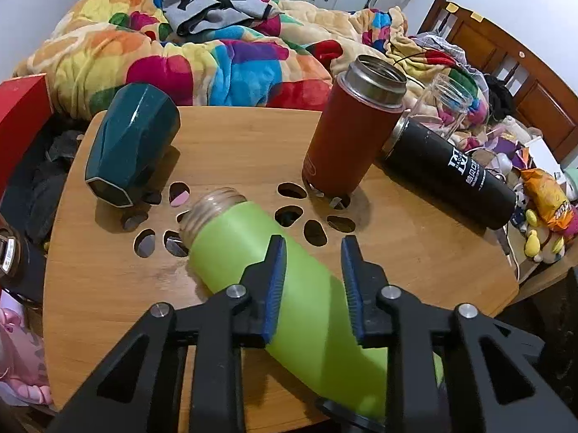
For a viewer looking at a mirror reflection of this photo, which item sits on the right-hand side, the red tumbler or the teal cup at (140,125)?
the teal cup
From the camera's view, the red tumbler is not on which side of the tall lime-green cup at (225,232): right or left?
left
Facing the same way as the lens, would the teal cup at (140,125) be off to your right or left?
left
